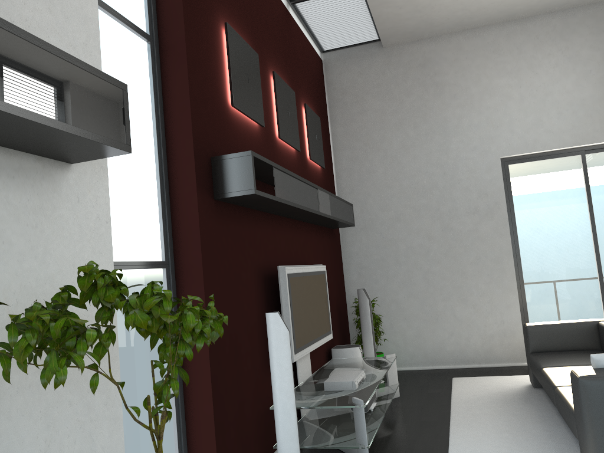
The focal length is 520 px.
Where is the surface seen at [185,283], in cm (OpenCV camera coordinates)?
(-75, 37, 337)

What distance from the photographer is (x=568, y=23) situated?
6.75 metres

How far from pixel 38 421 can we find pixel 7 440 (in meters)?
0.14

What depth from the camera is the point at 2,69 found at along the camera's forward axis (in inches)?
63.0

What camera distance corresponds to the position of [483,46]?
7.04 metres

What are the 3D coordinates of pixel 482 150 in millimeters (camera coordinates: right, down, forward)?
(2406, -1009, 6961)

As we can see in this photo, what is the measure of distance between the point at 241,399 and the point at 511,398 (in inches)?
115

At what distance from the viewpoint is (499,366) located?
6.71 m

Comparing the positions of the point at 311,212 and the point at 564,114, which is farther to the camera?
the point at 564,114

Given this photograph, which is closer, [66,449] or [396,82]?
[66,449]

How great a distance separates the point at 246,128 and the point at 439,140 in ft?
11.9

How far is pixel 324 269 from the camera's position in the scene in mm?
5597

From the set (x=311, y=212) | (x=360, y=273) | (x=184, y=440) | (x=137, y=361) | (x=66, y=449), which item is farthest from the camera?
(x=360, y=273)

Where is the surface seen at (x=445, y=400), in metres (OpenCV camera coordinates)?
(1.46, 1.77, 5.32)

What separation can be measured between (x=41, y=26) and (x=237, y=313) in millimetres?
2244

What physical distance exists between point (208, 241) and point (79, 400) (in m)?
1.47

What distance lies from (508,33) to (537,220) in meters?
2.52

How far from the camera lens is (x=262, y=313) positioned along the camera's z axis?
4242 millimetres

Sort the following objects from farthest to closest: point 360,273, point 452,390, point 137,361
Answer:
point 360,273 → point 452,390 → point 137,361

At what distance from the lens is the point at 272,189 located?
4.86 m

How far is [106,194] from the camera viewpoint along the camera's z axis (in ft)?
8.20

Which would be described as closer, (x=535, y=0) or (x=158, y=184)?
(x=158, y=184)

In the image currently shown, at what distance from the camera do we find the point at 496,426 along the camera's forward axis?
435 cm
